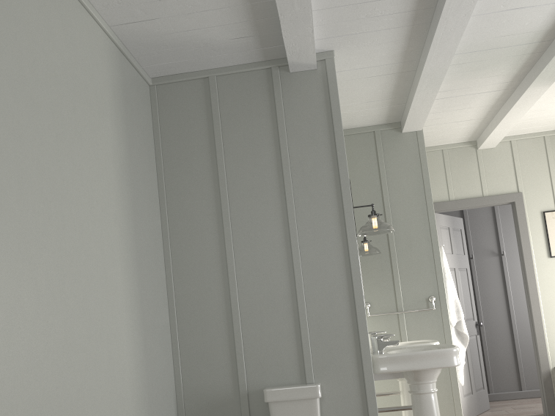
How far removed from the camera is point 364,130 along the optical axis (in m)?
5.78

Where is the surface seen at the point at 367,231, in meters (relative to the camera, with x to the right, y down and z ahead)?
(0.54, 0.14, 3.89)

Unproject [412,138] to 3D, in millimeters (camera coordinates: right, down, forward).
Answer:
(1176, -607, 5745)

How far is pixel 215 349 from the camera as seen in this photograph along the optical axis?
385cm

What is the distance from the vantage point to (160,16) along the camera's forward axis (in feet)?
11.1

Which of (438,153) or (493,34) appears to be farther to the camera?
(438,153)

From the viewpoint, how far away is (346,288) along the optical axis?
384cm

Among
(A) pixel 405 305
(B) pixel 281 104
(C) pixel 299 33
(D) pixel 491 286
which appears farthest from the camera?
(D) pixel 491 286

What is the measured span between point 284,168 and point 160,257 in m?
0.93

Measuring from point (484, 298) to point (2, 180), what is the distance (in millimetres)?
6647

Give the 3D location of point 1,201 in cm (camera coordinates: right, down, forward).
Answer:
(-89, -2, 206)

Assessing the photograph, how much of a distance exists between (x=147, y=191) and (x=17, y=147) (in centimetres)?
158

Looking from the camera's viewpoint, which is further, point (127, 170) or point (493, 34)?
point (493, 34)

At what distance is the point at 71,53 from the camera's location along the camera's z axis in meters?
2.87

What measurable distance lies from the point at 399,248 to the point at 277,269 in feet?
6.55

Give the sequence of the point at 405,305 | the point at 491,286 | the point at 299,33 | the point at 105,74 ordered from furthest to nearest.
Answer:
the point at 491,286 → the point at 405,305 → the point at 299,33 → the point at 105,74

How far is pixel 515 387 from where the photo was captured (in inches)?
296

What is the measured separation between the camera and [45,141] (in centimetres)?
247

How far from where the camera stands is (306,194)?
13.0 ft

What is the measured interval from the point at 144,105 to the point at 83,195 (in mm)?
1351

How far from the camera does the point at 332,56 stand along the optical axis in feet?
13.3

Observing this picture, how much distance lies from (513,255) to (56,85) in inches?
252

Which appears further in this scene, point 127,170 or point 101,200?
point 127,170
